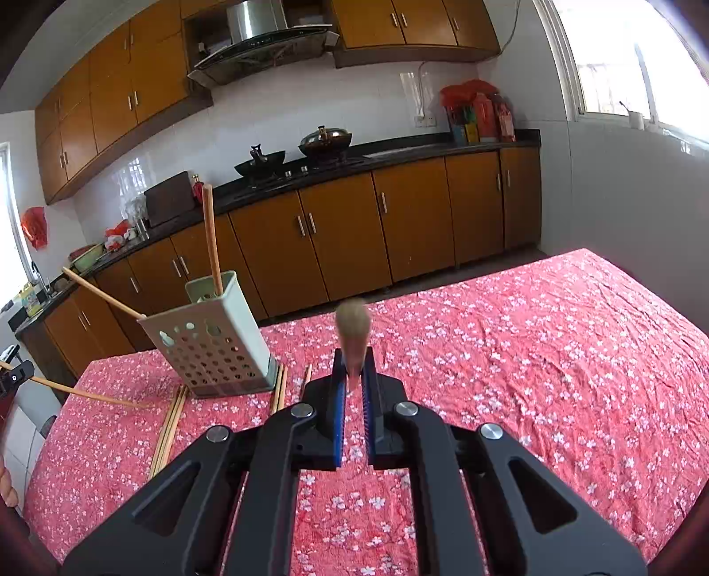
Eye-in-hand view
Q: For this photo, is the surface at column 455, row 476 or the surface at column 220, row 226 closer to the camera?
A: surface at column 455, row 476
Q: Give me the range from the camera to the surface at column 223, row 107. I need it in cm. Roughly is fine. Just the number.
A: 145
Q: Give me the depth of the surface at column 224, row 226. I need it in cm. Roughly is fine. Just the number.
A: 131
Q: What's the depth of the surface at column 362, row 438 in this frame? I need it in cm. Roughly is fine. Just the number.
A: 24
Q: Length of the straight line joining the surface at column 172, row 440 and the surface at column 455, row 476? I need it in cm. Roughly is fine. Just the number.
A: 37
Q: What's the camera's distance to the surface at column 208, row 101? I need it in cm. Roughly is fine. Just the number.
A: 134
